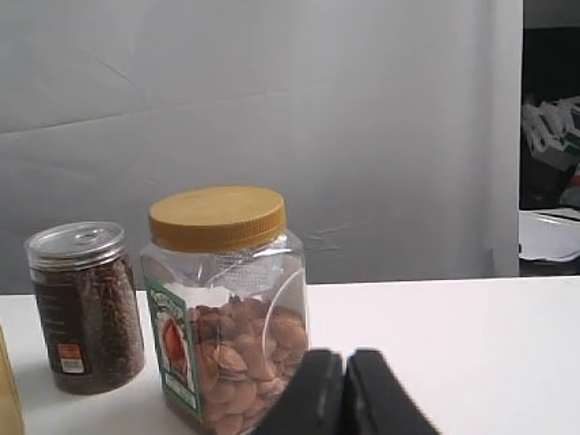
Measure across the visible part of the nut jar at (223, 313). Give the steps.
True size: about 11.3 cm
Opposite edges: (152, 326), (305, 300)
Size in pixels = sqrt((305 - 152)^2 + (326 - 300)^2) = 155 px
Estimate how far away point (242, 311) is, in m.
0.457
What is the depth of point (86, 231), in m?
0.553
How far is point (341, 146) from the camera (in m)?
0.926
